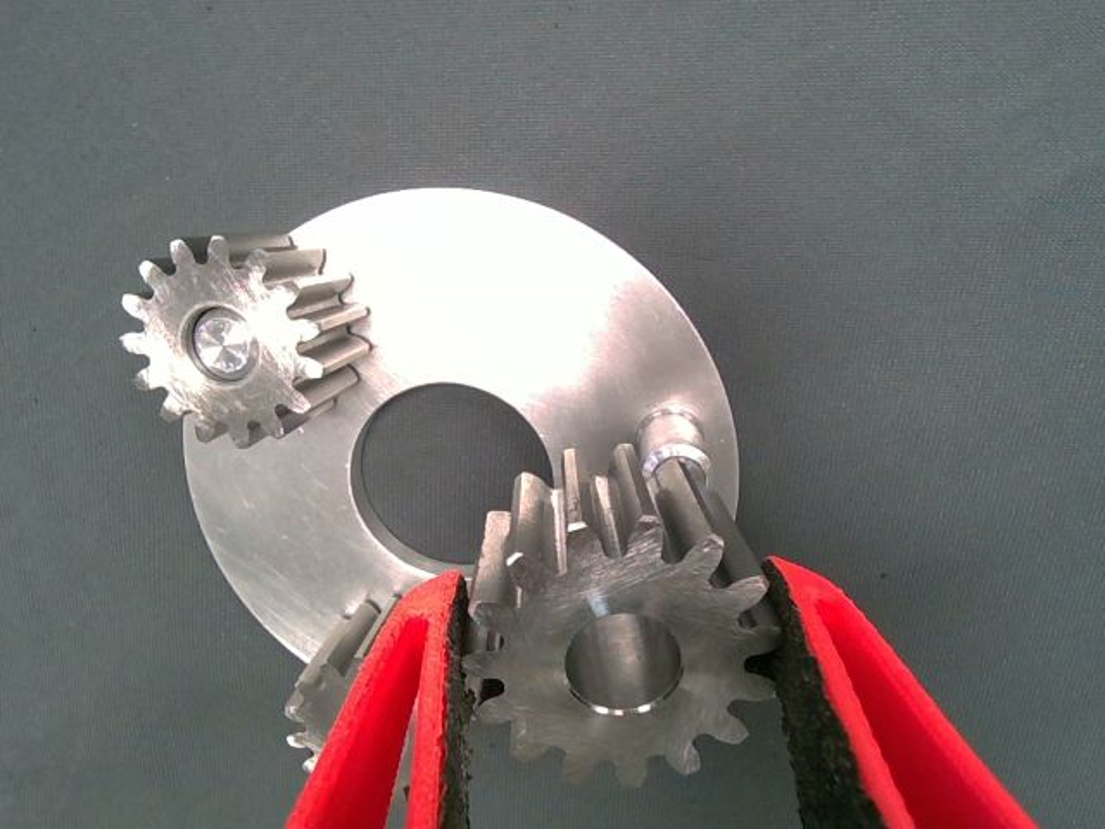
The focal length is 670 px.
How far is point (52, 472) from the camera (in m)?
0.18
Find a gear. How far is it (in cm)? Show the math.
Location: (247, 341)
Opposite edges: (245, 235), (245, 446)
Span in pixels = 446 - 235 = 211 px
Physical span ≈ 4.2 cm
Depth = focal length · physical span / span in pixels = 670 · 4.2 / 211 = 13.3 cm
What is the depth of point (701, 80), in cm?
13.8
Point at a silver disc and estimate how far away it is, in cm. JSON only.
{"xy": [496, 294], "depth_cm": 14.9}
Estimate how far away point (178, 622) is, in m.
0.19
